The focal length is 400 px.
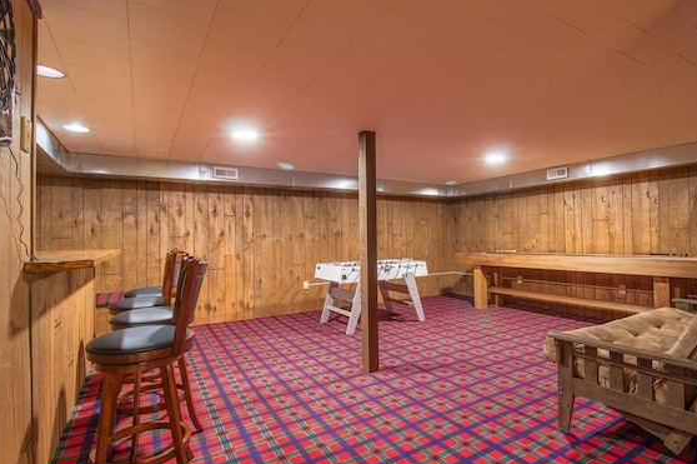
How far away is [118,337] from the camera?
1.70 metres

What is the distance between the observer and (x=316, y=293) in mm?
6182

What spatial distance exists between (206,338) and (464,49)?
400 cm

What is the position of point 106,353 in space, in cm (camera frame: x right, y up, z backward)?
(-95, -48, -159)

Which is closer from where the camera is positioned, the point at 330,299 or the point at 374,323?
the point at 374,323

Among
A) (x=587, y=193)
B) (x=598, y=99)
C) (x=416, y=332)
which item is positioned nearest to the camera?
(x=598, y=99)

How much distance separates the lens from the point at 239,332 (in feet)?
16.0

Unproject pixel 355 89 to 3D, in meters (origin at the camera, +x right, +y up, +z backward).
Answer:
(0.05, 0.92, -2.61)

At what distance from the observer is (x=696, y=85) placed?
2512 mm

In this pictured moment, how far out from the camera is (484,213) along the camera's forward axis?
699 cm

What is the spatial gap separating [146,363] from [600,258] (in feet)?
15.4

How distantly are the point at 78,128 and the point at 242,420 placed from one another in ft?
9.35

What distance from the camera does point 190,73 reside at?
7.80 feet

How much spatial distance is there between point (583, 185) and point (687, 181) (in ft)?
3.90

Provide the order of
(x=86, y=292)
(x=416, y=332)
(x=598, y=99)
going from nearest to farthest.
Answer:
1. (x=598, y=99)
2. (x=86, y=292)
3. (x=416, y=332)

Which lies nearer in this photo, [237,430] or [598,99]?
[237,430]

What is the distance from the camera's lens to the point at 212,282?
5.43m

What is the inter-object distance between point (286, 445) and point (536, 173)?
498 centimetres

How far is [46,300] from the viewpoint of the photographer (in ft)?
6.29

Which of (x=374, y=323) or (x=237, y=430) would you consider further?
(x=374, y=323)

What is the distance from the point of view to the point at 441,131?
3.63m

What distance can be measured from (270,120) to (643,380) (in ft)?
9.88

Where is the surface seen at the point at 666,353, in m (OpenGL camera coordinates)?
(1.55, -0.59, -1.84)
